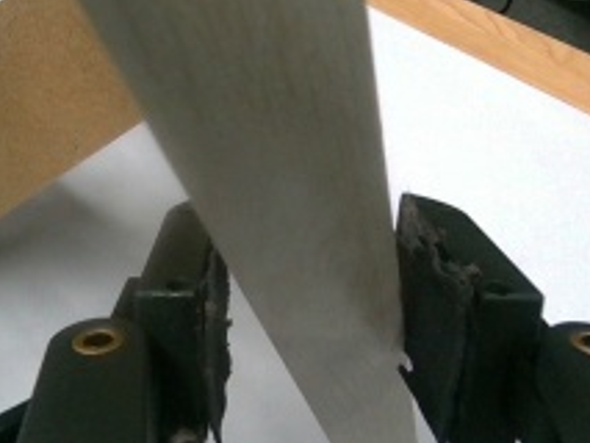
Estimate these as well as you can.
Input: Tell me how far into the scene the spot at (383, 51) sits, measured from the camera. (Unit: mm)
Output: approx. 378 mm
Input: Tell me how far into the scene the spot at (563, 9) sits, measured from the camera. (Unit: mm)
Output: approx. 1743 mm
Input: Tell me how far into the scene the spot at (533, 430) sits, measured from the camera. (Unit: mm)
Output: approx. 74 mm
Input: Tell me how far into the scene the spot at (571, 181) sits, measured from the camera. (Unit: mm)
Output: approx. 310 mm
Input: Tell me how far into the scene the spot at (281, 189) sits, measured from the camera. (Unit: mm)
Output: approx. 64 mm
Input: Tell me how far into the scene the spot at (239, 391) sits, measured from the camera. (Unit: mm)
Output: approx. 217 mm
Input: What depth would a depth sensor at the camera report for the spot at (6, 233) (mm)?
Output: approx. 256 mm
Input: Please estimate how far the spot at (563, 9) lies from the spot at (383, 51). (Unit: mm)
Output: approx. 1611 mm
